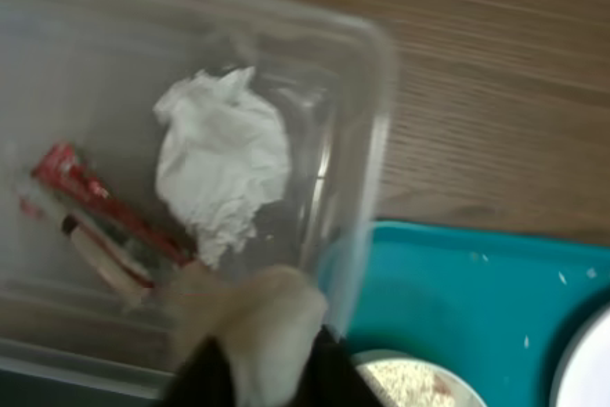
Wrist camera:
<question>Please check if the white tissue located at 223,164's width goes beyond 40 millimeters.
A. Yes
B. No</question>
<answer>A. Yes</answer>
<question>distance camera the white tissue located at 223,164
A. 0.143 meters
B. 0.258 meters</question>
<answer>B. 0.258 meters</answer>
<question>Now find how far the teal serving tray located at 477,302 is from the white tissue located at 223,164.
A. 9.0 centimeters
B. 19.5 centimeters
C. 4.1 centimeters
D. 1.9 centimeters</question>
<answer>B. 19.5 centimeters</answer>
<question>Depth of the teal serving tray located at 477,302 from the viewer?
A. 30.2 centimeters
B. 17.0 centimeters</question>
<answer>A. 30.2 centimeters</answer>
